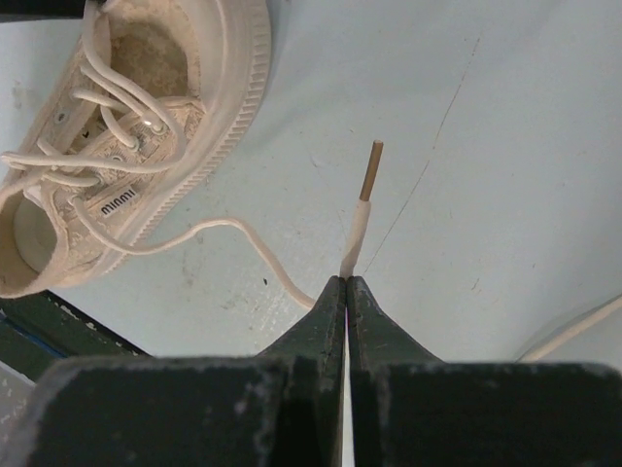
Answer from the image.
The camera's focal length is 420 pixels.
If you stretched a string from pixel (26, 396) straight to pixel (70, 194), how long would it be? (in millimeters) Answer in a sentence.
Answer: Going straight from pixel (26, 396) to pixel (70, 194) covers 343 mm.
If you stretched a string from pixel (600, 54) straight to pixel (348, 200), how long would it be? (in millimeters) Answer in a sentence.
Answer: Going straight from pixel (600, 54) to pixel (348, 200) covers 161 mm.
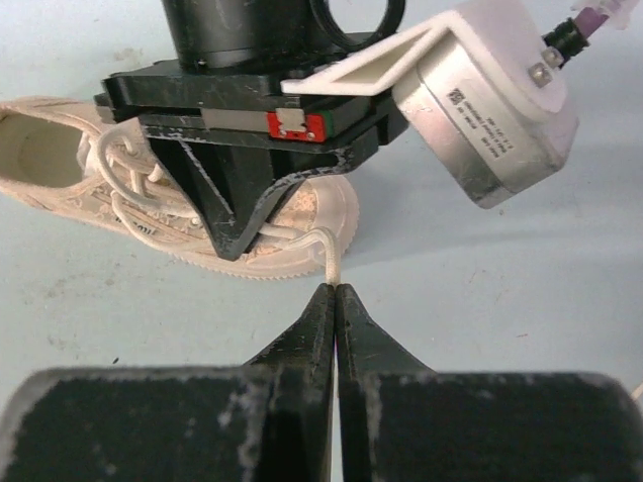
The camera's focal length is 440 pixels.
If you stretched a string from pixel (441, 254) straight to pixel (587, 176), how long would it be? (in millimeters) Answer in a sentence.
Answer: Going straight from pixel (441, 254) to pixel (587, 176) covers 151 mm.
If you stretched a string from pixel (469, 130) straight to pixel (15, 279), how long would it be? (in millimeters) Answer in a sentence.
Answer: Going straight from pixel (469, 130) to pixel (15, 279) covers 338 mm.
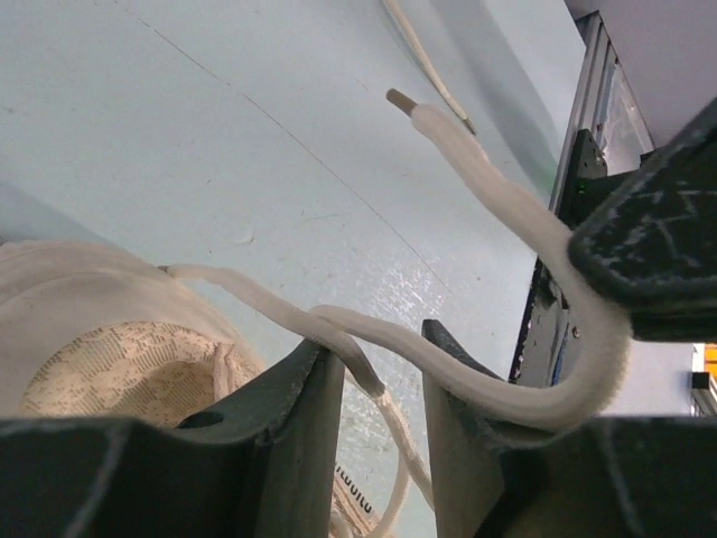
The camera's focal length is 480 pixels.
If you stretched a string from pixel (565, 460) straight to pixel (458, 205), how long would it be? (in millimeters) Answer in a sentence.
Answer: Going straight from pixel (565, 460) to pixel (458, 205) covers 336 mm.
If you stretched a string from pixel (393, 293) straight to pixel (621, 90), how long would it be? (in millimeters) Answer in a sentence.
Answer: Going straight from pixel (393, 293) to pixel (621, 90) covers 561 mm.
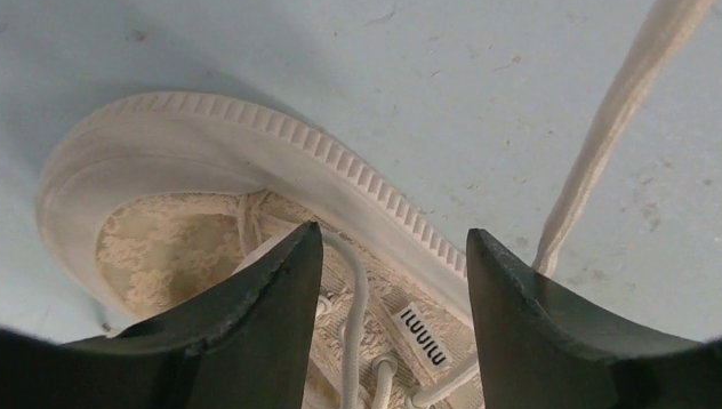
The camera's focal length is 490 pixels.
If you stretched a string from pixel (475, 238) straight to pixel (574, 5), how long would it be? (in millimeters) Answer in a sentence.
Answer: Going straight from pixel (475, 238) to pixel (574, 5) covers 104 mm.
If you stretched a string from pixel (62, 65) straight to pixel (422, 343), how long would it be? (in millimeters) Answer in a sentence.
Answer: Going straight from pixel (62, 65) to pixel (422, 343) covers 178 mm.
